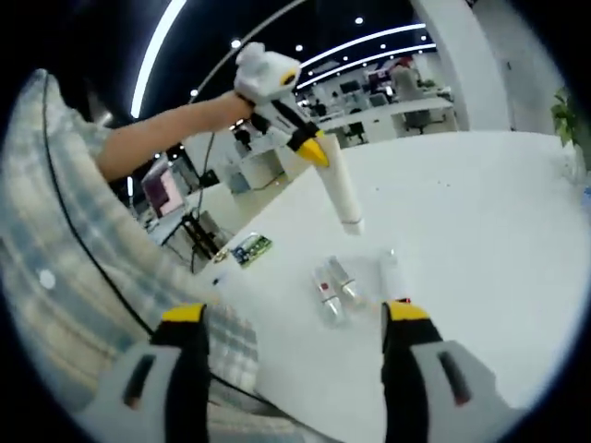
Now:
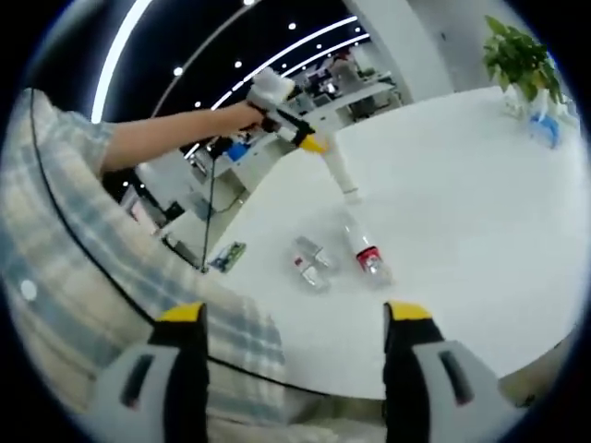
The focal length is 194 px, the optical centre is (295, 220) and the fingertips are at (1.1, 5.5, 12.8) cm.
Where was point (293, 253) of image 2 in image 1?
[320, 273]
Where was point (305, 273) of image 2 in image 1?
[328, 302]
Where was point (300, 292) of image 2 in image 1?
[318, 319]
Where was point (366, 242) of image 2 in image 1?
[401, 291]
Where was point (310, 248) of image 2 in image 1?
[340, 275]
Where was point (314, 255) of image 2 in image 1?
[342, 284]
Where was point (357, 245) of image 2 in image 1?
[391, 292]
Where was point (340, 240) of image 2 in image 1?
[372, 274]
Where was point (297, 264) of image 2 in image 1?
[323, 288]
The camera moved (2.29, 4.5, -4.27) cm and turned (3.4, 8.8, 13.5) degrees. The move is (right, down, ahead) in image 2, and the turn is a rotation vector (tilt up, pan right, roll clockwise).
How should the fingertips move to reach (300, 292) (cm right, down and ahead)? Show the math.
In image 1: (318, 319)
Lens distortion: too large to triangulate
Depth ~ 32.8 cm
Right of the camera ~ 0.8 cm
Down from the camera ~ 12.9 cm
From the fingertips = (right, down, depth) - fingertips = (0.8, 12.9, 32.8) - (1.1, 5.5, 12.8) = (-0.3, 7.4, 20.0) cm
Between the fingers? no
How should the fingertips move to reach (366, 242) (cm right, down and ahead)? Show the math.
In image 1: (401, 291)
Lens distortion: too large to triangulate
Depth ~ 28.4 cm
Right of the camera ~ 10.9 cm
Down from the camera ~ 3.4 cm
From the fingertips = (right, down, depth) - fingertips = (10.9, 3.4, 28.4) - (1.1, 5.5, 12.8) = (9.8, -2.1, 15.6) cm
Between the fingers? no
